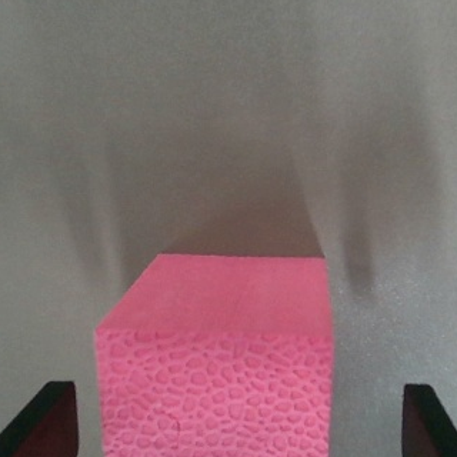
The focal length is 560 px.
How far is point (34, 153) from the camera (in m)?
0.191
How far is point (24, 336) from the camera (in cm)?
20.6
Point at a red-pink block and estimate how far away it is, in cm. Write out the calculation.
Pixel: (216, 422)
Edges: (100, 397), (330, 397)
Span in the image = 330 − 100 = 230 px
Actual span ≈ 5.8 cm
Distance from the camera = focal length × actual span / span in the image = 560 × 5.8 / 230 = 14.1 cm
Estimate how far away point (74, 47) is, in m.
0.182
